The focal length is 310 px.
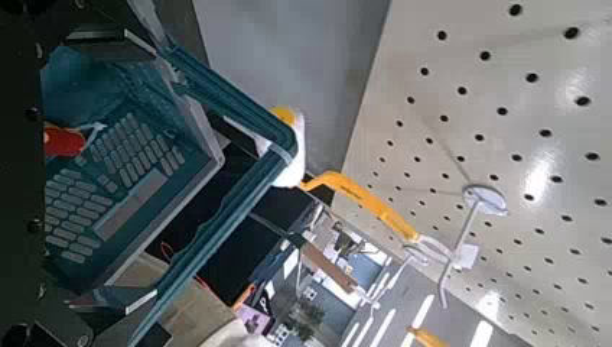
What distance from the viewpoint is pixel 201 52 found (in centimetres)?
44.4

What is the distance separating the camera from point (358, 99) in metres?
0.325

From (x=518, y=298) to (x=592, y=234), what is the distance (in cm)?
15.7

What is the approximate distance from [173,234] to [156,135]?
4.093 ft

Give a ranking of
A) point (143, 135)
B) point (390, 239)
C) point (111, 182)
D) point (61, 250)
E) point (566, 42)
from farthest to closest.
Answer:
point (390, 239), point (143, 135), point (111, 182), point (61, 250), point (566, 42)

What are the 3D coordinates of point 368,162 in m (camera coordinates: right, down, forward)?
(0.066, -0.016, 0.341)

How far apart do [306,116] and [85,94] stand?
0.245 metres

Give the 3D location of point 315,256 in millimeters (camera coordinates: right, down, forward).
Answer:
(10, 106, 419)

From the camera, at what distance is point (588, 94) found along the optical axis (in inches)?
6.69

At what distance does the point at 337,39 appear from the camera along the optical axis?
0.933ft

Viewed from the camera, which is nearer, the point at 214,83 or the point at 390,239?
the point at 214,83

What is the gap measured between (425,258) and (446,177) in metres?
0.167

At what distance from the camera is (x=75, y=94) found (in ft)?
1.051

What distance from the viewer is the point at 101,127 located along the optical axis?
0.347m

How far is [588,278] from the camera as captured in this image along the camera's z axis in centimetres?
26.5

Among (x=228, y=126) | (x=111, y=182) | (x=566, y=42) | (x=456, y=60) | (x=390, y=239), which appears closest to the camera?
(x=566, y=42)

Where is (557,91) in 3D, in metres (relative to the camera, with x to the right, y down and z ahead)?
(0.143, -0.049, 0.178)

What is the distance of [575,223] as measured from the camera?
0.233 m

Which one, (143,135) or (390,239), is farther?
(390,239)

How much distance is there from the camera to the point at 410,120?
261 millimetres

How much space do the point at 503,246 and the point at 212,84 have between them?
0.301 m

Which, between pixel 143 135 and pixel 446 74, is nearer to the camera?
pixel 446 74

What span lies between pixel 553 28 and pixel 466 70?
4.9cm
